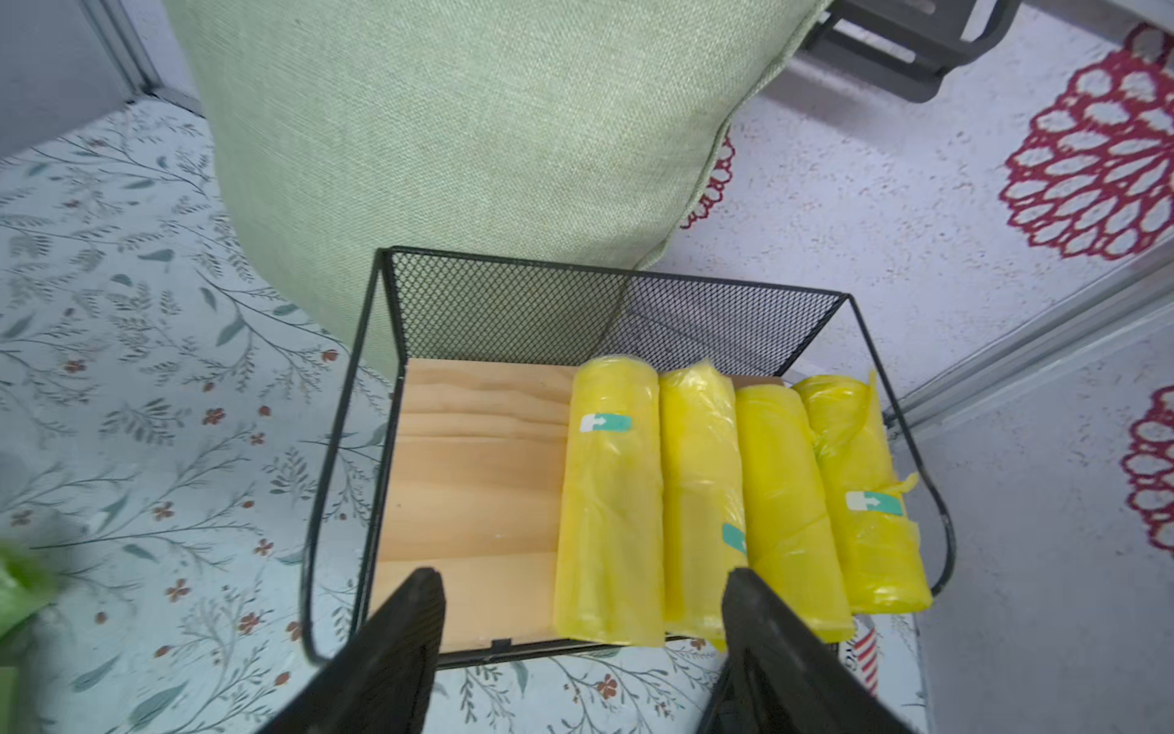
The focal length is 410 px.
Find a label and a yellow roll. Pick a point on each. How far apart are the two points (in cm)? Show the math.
Label: pixel (597, 421), depth ≈ 22.6 cm
Yellow roll: pixel (609, 574), depth ≈ 18.4 cm
Gap across the image ≈ 5.8 cm
Depth gap = 22.6 − 18.4 = 4.2 cm
Total distance = √(gap across the image² + depth gap²) = √(5.8² + 4.2²) = 7.2 cm
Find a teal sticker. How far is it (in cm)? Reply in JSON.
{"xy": [862, 500], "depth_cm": 23.2}
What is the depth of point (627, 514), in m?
0.199
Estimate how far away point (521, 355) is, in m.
0.311
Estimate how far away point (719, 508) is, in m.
0.209
